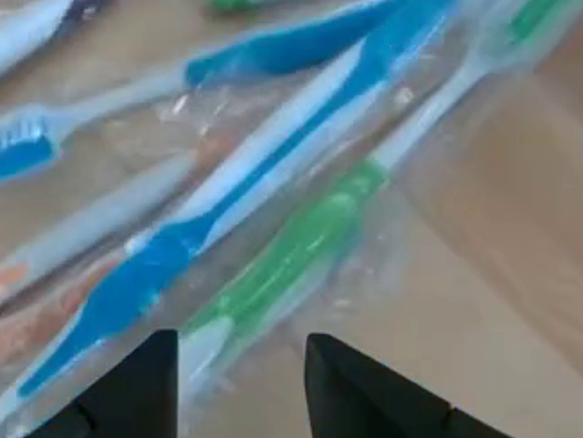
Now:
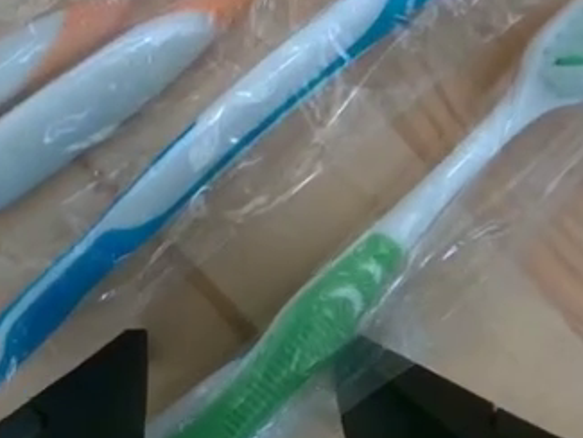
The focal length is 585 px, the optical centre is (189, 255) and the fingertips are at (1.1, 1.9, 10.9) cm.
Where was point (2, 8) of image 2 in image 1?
[156, 146]
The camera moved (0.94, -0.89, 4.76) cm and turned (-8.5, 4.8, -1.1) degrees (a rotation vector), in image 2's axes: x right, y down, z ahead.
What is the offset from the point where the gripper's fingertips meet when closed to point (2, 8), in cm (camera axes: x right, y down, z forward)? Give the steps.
Match in image 1: (156, 146)
Lens distortion: small
With the camera's turn undone = (156, 146) rotated by (8.5, -4.8, 1.1) degrees = (107, 50)
Parallax in x = 107 − 2 = 105 px
Pixels from centre = 107 − 189 = -82 px
Depth = (focal length × move right − pixels from centre × move ahead) / parallax = (585 × 0.94 − (-82) × 4.76) / 105 = (549.9 − (-390.32)) / 105 = 940.22 / 105 = 9.0 cm
Right of the camera = (x − centre x) × depth / focal length = (2 − 189) × 9.0 / 585 = -2.9 cm
Down from the camera = (y − centre y) × depth / focal length = (8 − 255) × 9.0 / 585 = -3.8 cm
From the fingertips = (right, down, depth) − fingertips = (-2.9, -3.8, 9.0) − (1.1, 1.9, 10.9) = (-4.0, -5.7, -1.9) cm
Would the fingertips close on that exact spot? no
